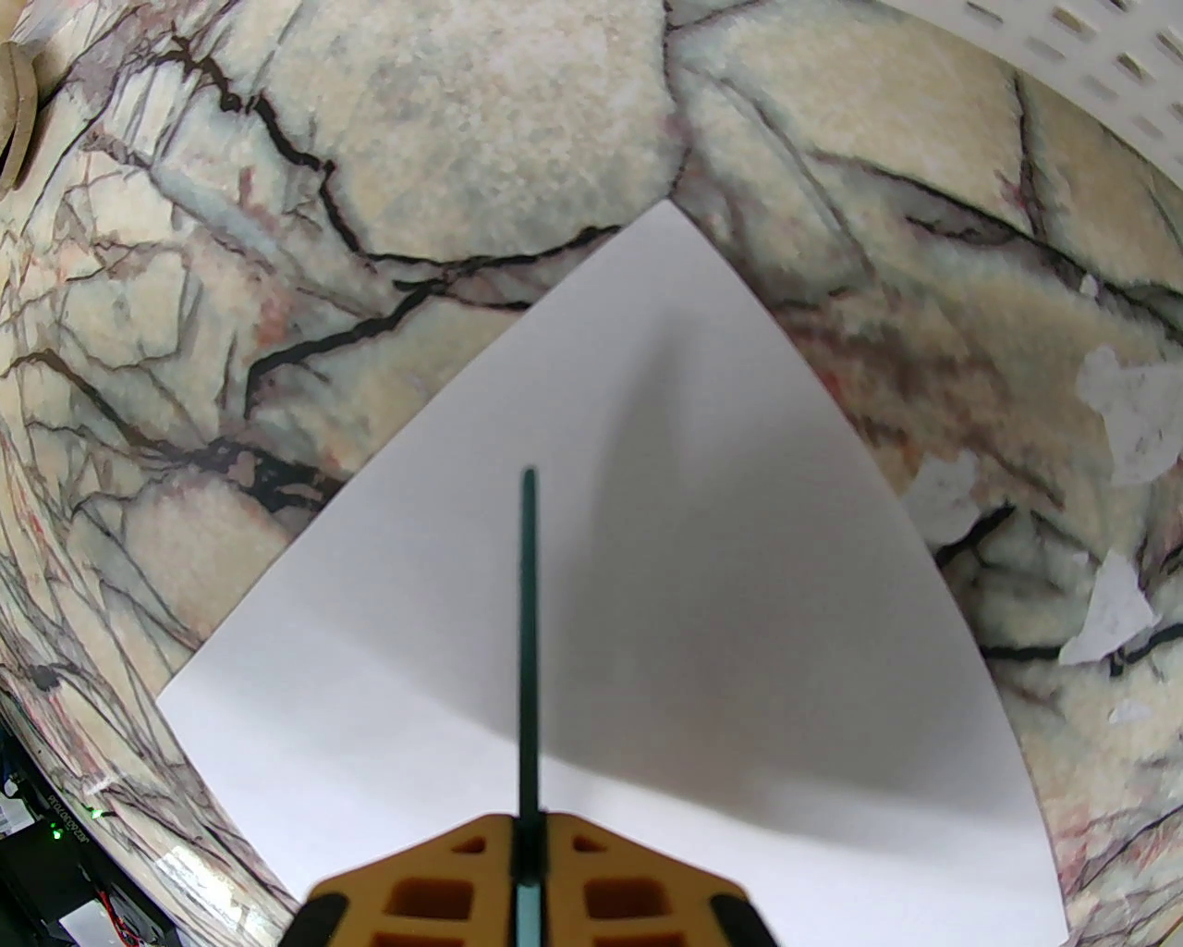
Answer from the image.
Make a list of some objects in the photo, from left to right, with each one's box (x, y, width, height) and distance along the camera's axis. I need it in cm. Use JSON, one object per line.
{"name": "white paper sheet", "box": [161, 204, 906, 743], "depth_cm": 9.4}
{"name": "torn white paper piece", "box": [901, 450, 80, 96], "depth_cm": 8.0}

